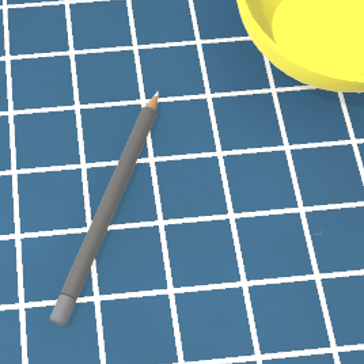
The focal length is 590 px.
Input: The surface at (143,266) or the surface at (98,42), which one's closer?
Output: The surface at (143,266).
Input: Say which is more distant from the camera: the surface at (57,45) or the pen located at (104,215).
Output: The surface at (57,45).
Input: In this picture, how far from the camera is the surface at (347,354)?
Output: 28.8 cm.
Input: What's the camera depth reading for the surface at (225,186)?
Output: 32.2 cm.
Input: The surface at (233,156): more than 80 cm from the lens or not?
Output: No.
